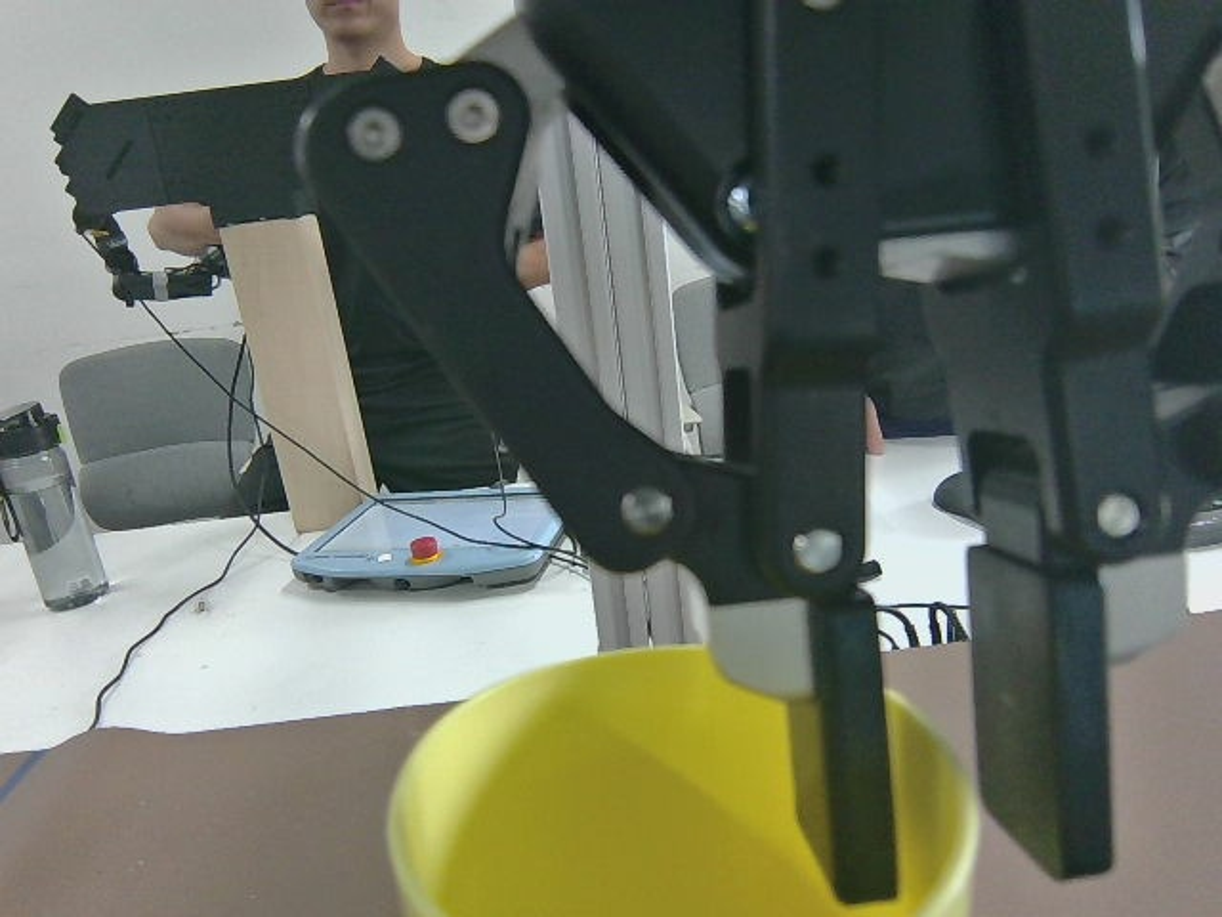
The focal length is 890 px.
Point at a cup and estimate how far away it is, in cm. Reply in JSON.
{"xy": [632, 803], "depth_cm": 16.2}
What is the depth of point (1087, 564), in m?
0.11
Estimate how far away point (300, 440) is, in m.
1.14
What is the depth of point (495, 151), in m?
0.10
